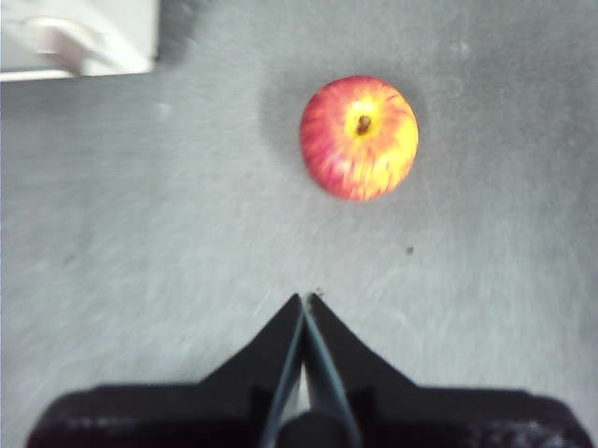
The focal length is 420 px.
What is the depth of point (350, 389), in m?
0.07
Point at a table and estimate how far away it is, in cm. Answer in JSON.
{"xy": [141, 234], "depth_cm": 30.9}
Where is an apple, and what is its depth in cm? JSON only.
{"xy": [360, 139], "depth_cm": 24.3}
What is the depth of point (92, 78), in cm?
32.7
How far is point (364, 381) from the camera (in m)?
0.08
